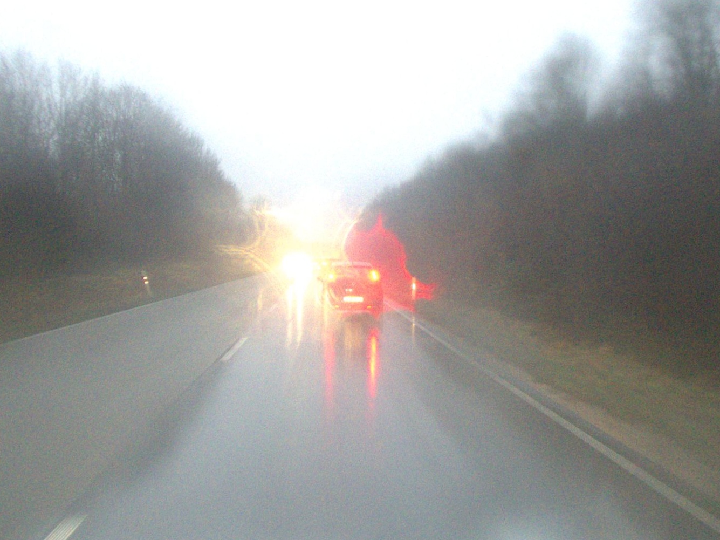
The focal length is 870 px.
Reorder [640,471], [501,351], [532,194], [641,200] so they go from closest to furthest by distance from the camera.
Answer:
[640,471] → [501,351] → [641,200] → [532,194]

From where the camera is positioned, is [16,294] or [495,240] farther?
[495,240]

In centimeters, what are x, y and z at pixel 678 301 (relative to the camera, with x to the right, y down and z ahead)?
(639, 60, 1758)

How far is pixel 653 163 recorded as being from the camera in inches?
807

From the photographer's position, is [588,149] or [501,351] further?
[588,149]

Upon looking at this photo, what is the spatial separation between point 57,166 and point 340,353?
53.1 ft

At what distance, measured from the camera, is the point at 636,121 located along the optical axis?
2302 centimetres

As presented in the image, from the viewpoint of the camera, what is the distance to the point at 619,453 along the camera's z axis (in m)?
7.22

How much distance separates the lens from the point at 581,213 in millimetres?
24591

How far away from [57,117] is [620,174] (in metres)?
30.4

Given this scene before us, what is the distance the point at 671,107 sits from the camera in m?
21.8

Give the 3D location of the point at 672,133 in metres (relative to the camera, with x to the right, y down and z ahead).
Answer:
(7.68, -3.20, 21.50)

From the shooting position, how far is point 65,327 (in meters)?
18.2

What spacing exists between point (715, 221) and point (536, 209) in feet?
36.7

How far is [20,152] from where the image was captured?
30.5 m

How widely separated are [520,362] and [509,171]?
34.2m

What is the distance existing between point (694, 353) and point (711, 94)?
10672mm

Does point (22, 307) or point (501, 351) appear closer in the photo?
point (501, 351)

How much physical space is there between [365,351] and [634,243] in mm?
7124

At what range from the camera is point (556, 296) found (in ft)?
91.2

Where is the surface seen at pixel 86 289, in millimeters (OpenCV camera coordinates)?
(-9987, 686, 31644)

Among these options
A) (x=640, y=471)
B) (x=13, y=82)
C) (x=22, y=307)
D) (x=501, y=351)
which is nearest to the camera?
(x=640, y=471)

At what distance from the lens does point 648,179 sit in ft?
67.1
